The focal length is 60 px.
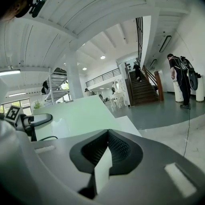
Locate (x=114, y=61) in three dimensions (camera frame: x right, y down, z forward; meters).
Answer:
(1.334, -4.908, 6.349)

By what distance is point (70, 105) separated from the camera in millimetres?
264

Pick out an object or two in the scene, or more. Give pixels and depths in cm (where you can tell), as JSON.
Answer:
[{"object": "person", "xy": [181, 76]}, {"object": "board", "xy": [73, 116], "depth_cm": 23.9}]

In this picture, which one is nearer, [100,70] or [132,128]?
[132,128]

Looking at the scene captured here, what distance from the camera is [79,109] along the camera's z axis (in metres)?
0.270

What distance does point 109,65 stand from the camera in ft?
21.973

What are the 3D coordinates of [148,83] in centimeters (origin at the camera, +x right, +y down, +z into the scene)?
(277.4, -113.9, 298.7)

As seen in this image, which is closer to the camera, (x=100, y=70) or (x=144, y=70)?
(x=144, y=70)

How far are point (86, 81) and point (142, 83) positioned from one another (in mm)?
7637

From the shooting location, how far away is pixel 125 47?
513.0 cm

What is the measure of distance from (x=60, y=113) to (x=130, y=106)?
278.3 centimetres

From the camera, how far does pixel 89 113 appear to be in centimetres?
27.6

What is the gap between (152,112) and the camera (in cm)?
132.8

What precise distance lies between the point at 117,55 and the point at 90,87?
18.046 ft

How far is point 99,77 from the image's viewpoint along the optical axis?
752.3cm

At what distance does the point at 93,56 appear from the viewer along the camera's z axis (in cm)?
647.1

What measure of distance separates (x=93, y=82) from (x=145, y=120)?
8.029 m

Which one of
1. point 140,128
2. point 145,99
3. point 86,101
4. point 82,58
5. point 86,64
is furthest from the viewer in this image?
point 86,64
